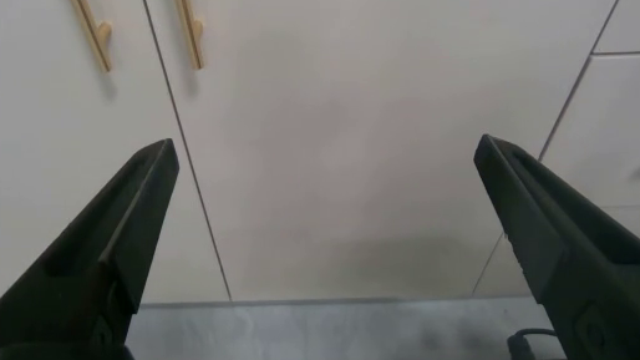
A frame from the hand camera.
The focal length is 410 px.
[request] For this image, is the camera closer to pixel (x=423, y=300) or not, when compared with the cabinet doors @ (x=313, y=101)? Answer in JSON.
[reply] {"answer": false}
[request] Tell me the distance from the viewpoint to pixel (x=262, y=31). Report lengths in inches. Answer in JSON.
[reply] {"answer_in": 13}
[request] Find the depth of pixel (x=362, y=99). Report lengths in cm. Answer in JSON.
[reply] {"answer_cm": 39}
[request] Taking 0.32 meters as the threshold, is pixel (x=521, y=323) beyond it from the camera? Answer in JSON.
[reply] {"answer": true}
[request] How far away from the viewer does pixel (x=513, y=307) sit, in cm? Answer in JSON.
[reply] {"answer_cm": 79}
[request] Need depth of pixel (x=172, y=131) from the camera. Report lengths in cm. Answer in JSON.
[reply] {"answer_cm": 40}
